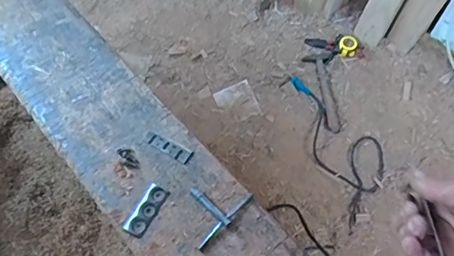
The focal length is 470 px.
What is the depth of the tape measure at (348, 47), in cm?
157.1
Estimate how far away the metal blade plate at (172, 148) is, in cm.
74.4
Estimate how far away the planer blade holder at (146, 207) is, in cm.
69.8
